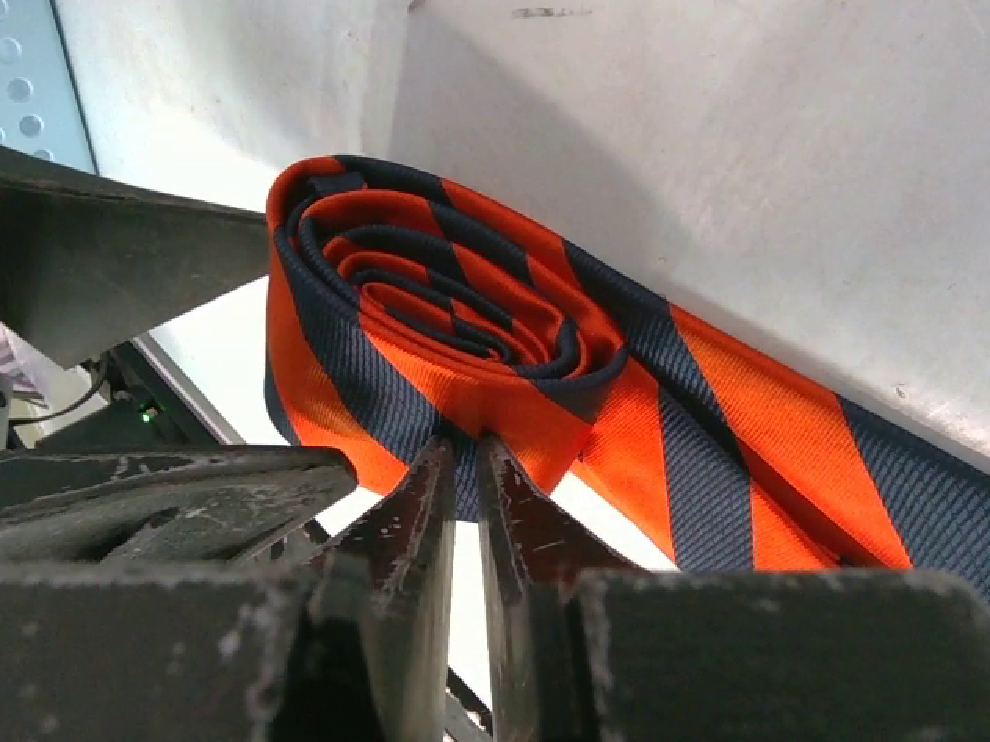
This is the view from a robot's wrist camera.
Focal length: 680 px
What's the distance between the gripper's fingertips and the fabric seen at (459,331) (cm)? A rough figure will do.
Answer: 3 cm
